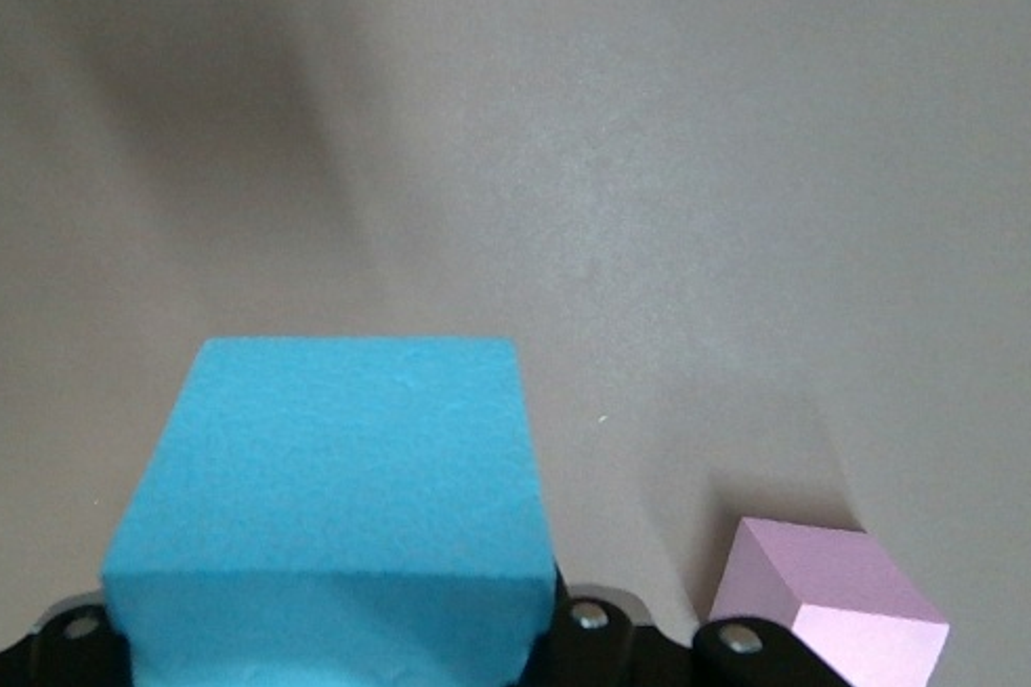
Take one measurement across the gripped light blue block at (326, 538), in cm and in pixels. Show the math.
True size: about 5.9 cm
Edge pixels: (114, 538), (549, 538)
Size in pixels = 549 - 114 = 435 px
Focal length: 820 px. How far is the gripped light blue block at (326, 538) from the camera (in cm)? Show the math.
Distance = focal length * true size / size in pixels = 820 * 5.9 / 435 = 11.1 cm
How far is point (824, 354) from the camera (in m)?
0.339
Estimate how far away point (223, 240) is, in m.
0.327
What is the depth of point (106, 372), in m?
0.342
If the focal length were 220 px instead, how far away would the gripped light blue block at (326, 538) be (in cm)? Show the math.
Distance = focal length * true size / size in pixels = 220 * 5.9 / 435 = 3.0 cm
